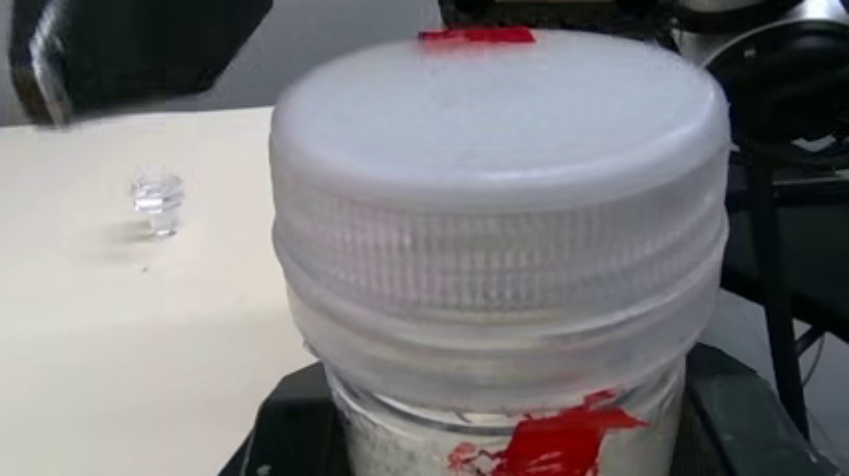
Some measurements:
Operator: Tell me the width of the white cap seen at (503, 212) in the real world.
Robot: about 0.035 metres
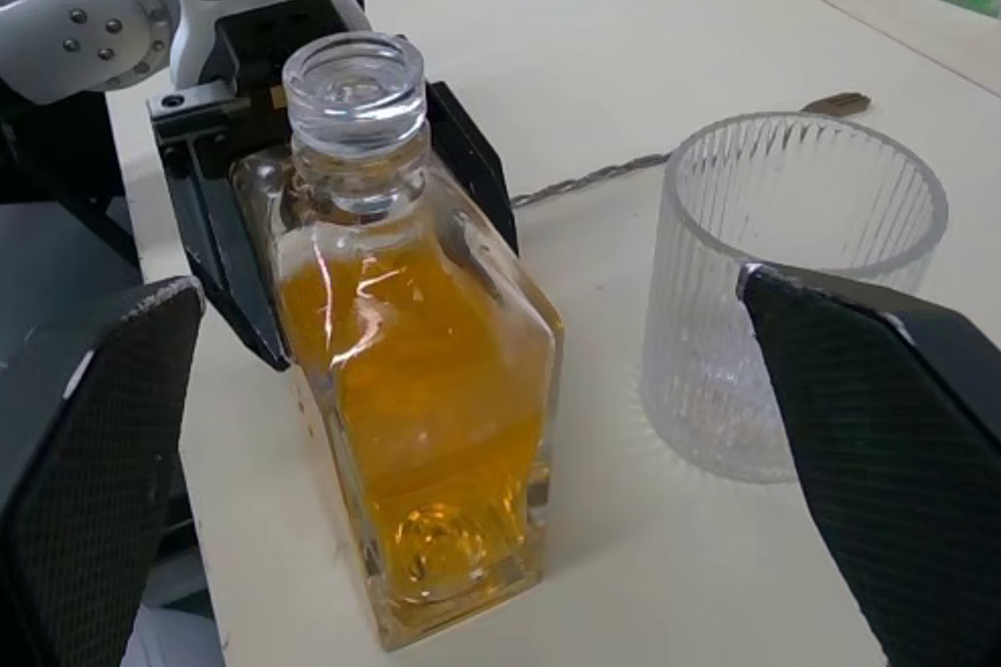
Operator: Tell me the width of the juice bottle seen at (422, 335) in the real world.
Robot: about 0.053 metres
